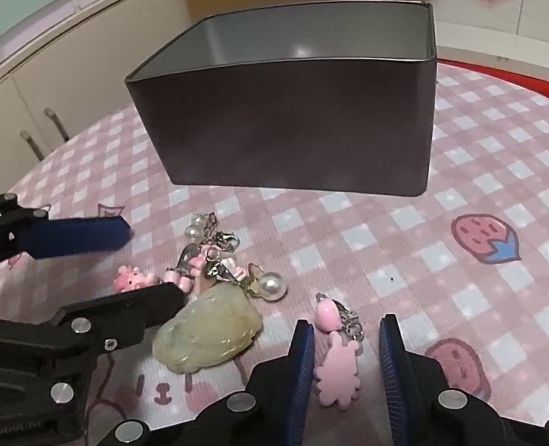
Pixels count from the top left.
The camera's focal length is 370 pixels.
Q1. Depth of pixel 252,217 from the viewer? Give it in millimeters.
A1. 177 millimeters

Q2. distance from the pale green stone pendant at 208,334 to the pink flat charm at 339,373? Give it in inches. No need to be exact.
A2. 2 inches

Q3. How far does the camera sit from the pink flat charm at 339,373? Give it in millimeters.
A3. 116 millimeters

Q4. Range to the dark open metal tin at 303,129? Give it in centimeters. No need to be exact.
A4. 15 centimeters

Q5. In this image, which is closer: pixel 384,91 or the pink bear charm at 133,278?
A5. pixel 384,91

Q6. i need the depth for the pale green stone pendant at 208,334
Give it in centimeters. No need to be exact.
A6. 13 centimeters

